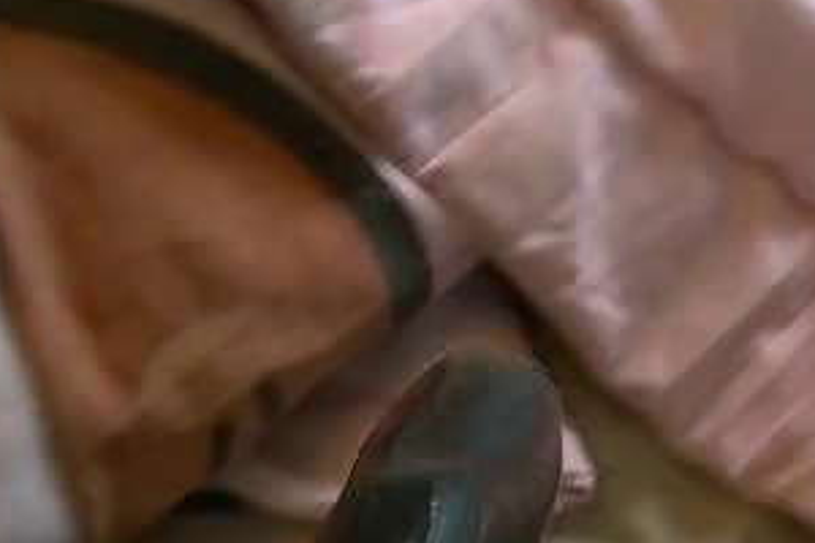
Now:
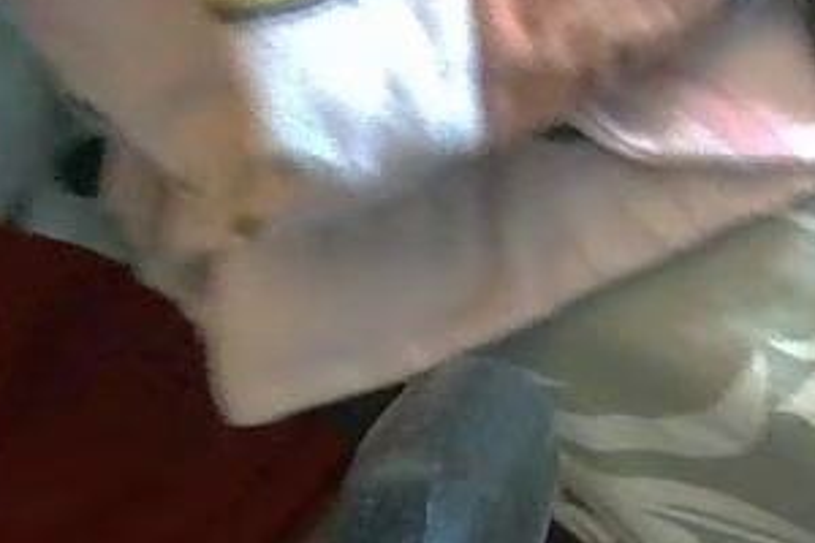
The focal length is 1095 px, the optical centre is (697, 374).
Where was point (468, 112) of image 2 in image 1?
[42, 508]
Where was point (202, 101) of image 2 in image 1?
out of view
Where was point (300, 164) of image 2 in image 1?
out of view
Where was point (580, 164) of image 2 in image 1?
[251, 538]
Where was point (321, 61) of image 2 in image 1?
out of view
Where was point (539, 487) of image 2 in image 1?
on the gripper
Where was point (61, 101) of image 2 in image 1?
out of view
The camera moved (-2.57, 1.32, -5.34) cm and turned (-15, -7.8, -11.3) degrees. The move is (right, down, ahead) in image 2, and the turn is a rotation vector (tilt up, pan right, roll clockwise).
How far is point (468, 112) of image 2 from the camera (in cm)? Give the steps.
In image 1: (42, 508)
Lens distortion: small
Corrected for the turn = (42, 508) rotated by (15, 7.8, 11.3) degrees = (236, 111)
Parallax in x = 236 − 468 = -232 px
Pixels from centre = 236 − 697 = -461 px
Depth = (focal length × move right − pixels from centre × move ahead) ÷ parallax = (1095 × (-2.57) − (-461) × (-5.34)) ÷ (-232) = (-2814.15 − 2461.74) ÷ (-232) = -5275.89 ÷ (-232) = 22.7 cm
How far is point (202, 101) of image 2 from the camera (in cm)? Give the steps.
In image 1: out of view, so can't triangulate
Depth ≈ 23.2 cm
